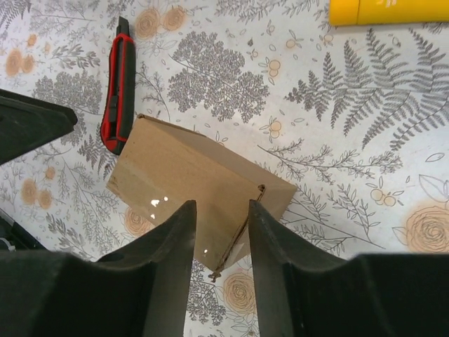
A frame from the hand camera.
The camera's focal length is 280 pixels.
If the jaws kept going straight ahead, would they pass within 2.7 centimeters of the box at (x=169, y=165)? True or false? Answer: false
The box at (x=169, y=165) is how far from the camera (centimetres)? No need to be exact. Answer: about 19 centimeters
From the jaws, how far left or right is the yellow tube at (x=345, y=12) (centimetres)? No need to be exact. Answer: right 10 centimeters
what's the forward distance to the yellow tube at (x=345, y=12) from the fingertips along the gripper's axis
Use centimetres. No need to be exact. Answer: about 16 centimeters
